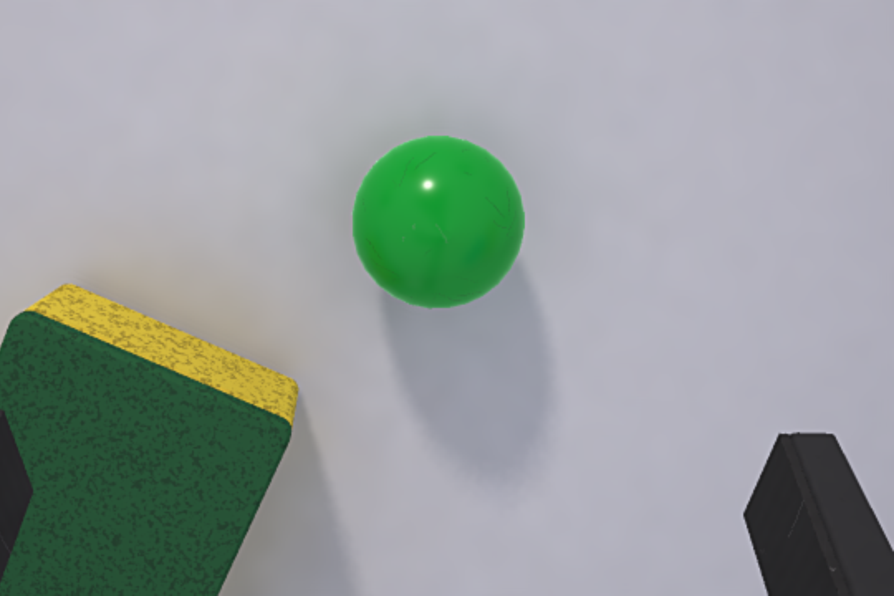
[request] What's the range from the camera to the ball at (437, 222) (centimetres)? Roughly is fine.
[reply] 22
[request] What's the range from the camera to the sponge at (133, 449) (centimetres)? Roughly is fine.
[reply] 23
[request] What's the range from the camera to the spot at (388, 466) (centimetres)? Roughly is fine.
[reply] 27
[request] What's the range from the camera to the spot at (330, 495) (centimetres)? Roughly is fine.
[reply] 28
